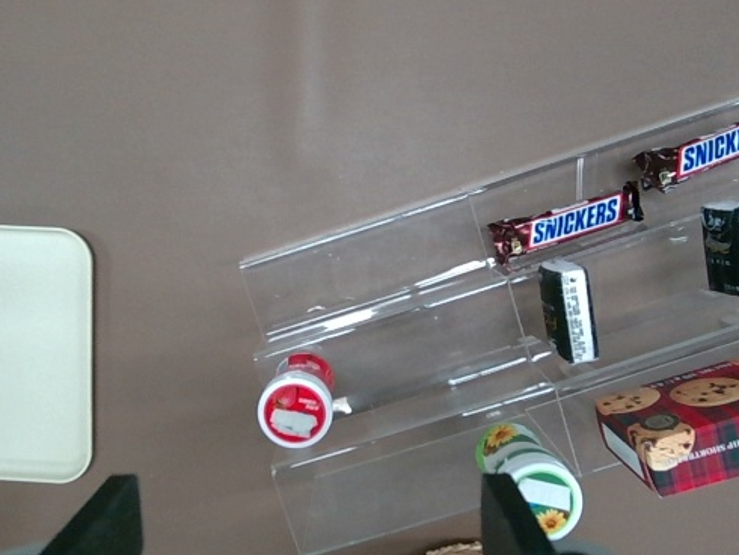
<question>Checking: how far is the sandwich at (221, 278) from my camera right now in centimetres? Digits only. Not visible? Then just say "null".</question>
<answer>null</answer>
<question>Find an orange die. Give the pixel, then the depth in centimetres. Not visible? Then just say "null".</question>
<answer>null</answer>
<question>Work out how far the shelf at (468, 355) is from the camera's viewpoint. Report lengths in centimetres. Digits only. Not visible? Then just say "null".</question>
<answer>59.2</answer>
